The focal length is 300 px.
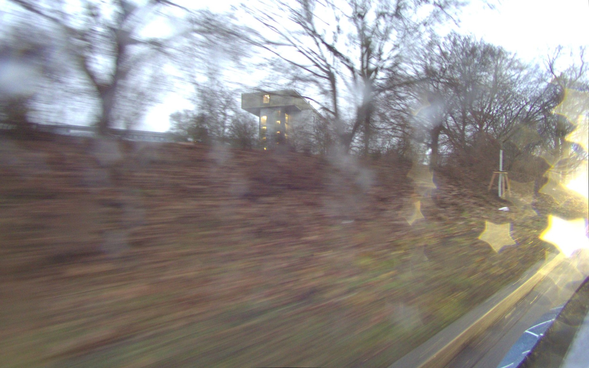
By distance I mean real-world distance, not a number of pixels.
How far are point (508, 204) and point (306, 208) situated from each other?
11113 mm

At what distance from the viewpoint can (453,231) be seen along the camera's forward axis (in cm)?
731

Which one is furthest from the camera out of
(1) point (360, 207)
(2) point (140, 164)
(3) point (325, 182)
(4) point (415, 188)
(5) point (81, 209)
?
(4) point (415, 188)

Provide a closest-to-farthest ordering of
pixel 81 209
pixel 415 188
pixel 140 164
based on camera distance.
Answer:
1. pixel 81 209
2. pixel 140 164
3. pixel 415 188

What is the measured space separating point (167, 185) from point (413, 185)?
8.95 metres

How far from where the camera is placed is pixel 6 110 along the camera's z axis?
18.3 feet

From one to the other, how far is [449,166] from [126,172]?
1452cm

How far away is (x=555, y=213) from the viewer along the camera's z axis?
471 inches

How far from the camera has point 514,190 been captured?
16736mm

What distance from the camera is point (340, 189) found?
26.8ft

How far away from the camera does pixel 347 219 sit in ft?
22.8

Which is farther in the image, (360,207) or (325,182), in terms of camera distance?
(325,182)

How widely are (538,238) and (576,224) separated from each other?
159 inches

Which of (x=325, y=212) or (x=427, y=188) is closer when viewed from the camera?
(x=325, y=212)

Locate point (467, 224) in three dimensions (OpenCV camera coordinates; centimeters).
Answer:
(469, 113, 808)

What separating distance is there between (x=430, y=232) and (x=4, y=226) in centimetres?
742

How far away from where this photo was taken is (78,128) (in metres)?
7.10

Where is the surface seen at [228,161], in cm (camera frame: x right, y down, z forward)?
(-162, -46, 788)

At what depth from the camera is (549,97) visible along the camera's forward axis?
83.0 ft

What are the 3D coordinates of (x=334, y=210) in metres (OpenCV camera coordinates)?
(1.02, 0.67, 7.11)

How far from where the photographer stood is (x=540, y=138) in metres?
30.6

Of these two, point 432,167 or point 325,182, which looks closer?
point 325,182

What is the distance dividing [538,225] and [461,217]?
107 inches
